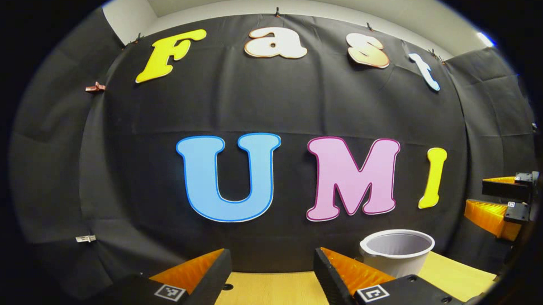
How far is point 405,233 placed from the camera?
0.401 meters

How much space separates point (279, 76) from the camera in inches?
21.27

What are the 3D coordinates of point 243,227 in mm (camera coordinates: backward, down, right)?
(-505, 261, -87)

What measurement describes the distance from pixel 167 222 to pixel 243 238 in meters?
0.270

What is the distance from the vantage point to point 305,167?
0.512 m

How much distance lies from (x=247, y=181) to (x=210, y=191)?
0.117 metres

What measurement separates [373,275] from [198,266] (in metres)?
0.118

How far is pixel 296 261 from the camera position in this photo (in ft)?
1.756

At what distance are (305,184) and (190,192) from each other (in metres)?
0.349

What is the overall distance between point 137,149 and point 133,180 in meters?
0.124

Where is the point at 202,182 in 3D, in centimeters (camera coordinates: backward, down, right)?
(-49.5, 9.9, -20.5)

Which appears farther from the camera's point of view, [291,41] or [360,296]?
[291,41]

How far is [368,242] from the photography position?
0.400m

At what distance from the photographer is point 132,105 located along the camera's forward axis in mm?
517

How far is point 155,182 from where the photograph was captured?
49.3 centimetres

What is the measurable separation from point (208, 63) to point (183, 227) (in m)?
0.649

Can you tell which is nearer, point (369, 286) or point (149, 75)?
point (369, 286)

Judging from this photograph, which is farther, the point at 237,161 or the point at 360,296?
the point at 237,161

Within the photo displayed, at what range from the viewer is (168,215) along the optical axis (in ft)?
1.611

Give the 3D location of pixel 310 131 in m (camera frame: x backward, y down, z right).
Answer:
(-0.522, -0.072, 0.117)

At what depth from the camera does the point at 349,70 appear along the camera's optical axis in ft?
1.811
